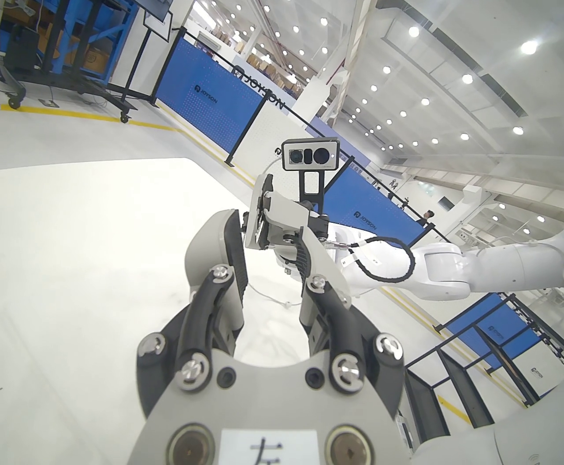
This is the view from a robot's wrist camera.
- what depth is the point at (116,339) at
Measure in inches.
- 8.8 in
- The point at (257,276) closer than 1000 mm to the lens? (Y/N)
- Y
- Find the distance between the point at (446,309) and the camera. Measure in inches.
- 148.6 in
